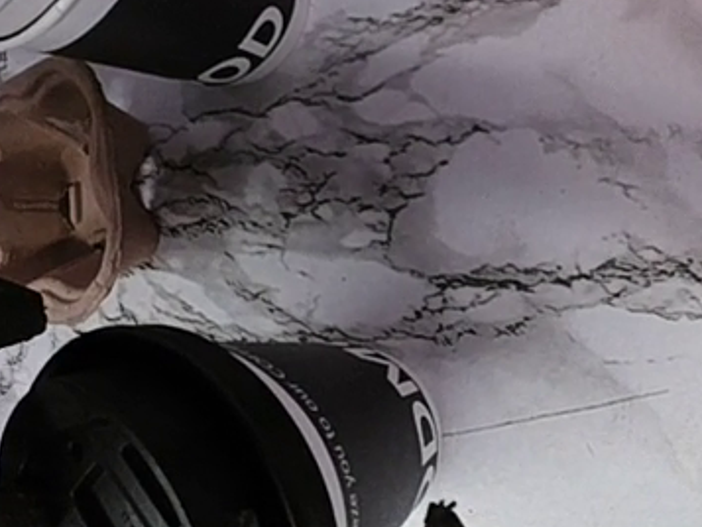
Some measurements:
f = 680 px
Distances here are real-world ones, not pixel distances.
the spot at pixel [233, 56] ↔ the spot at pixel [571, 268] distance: 13.1 centimetres
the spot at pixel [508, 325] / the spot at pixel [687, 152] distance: 7.7 centimetres
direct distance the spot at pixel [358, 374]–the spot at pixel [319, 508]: 6.0 centimetres
